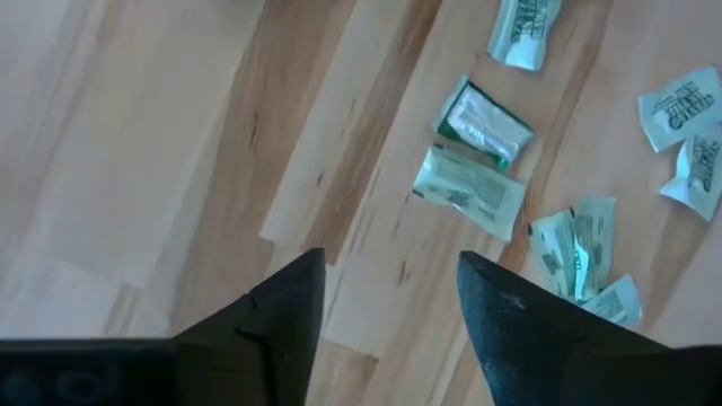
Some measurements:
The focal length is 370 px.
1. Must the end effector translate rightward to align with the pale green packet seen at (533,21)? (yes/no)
yes
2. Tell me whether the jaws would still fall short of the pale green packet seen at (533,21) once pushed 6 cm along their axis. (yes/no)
yes
